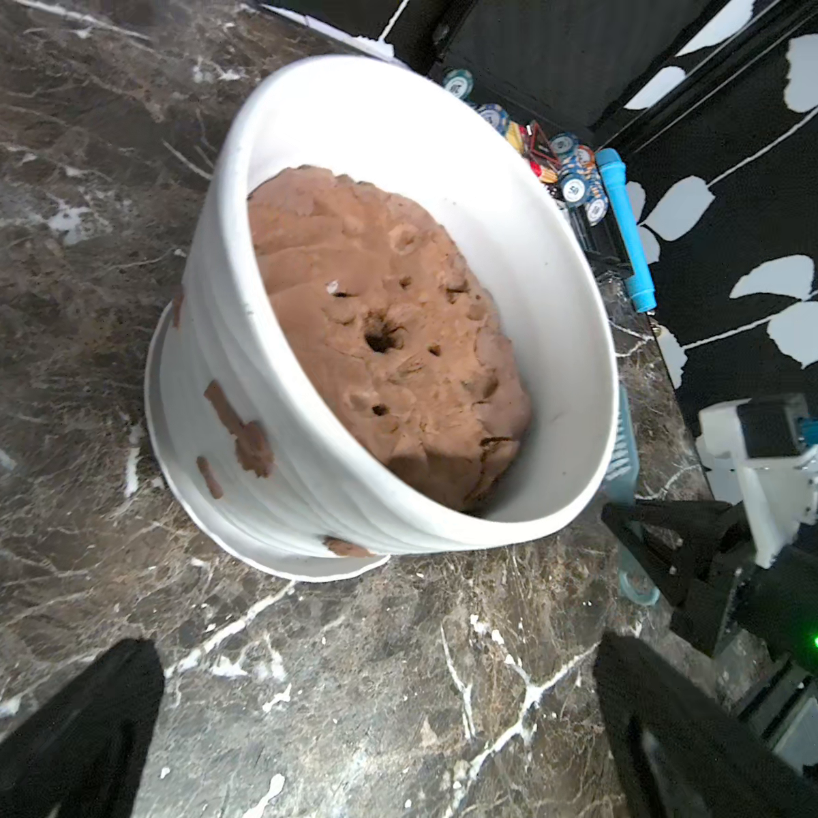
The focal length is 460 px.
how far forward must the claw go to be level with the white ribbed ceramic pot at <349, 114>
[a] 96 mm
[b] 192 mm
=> [b] 192 mm
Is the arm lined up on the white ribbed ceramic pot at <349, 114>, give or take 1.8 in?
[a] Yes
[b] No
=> [b] No
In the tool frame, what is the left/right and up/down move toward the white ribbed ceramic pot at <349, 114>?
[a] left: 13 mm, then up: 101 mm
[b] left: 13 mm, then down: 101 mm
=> [a] left: 13 mm, then up: 101 mm
